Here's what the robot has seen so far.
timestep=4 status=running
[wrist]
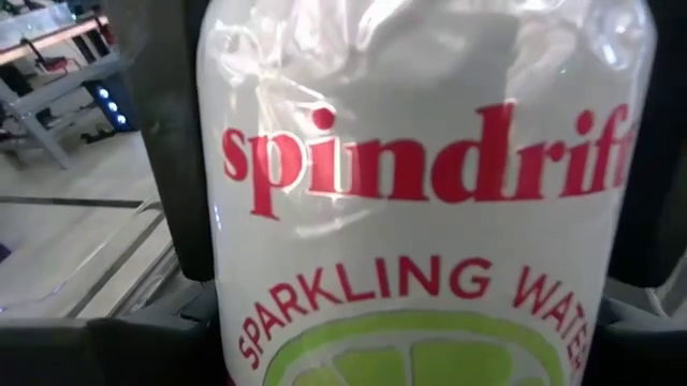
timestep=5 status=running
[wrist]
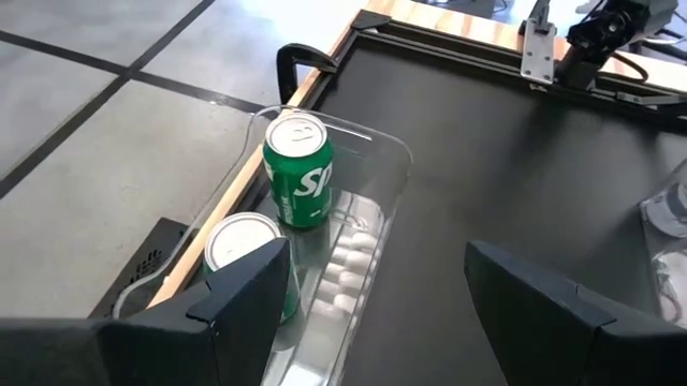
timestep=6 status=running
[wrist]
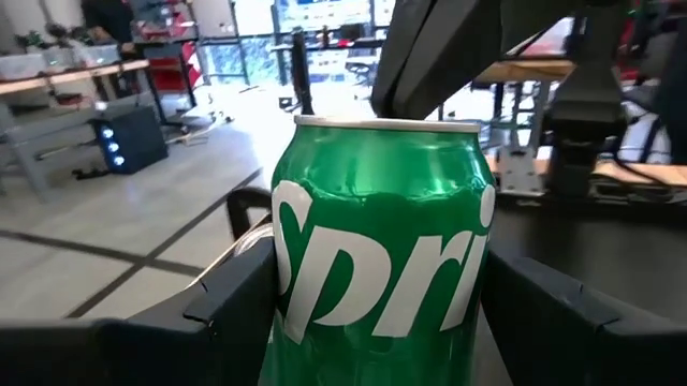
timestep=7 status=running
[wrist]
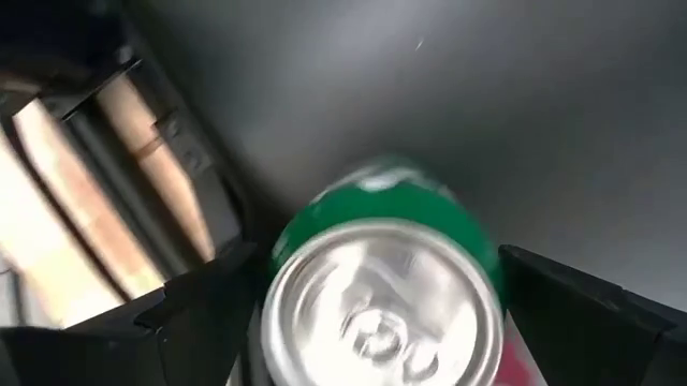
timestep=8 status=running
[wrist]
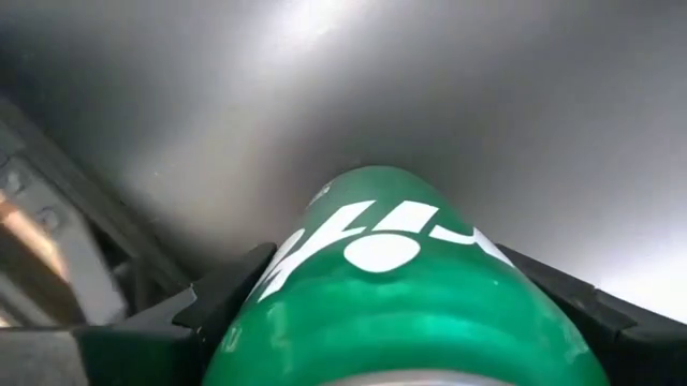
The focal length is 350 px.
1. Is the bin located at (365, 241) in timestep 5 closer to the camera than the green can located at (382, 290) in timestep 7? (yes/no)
no
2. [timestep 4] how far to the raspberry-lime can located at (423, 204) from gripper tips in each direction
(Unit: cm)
right 0.1 cm, up 3.8 cm, back 5.2 cm
